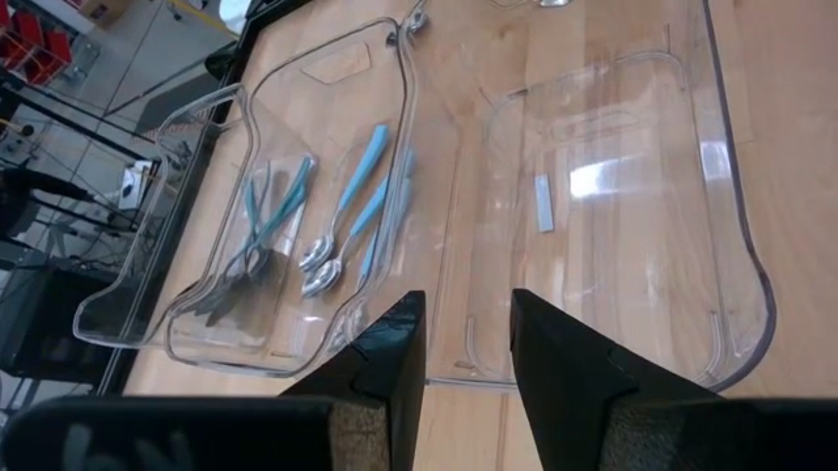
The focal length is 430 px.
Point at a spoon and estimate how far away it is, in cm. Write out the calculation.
Location: (321, 247)
Endpoints: (307, 271), (387, 131)
Apparent size = sqrt((387 - 307)^2 + (271 - 131)^2) = 161 px
Actual size: about 15.4 cm
Distance = focal length * actual size / apparent size = 430 * 15.4 / 161 = 41.1 cm
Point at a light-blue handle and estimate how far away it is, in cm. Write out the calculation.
Location: (376, 144)
Endpoints: (346, 206), (386, 125)
Apparent size = sqrt((386 - 346)^2 + (206 - 125)^2) = 90 px
Actual size: about 8.8 cm
Distance = focal length * actual size / apparent size = 430 * 8.8 / 90 = 42.0 cm
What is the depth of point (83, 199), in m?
3.001
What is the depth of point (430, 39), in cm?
44.6
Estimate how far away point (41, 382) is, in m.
2.266
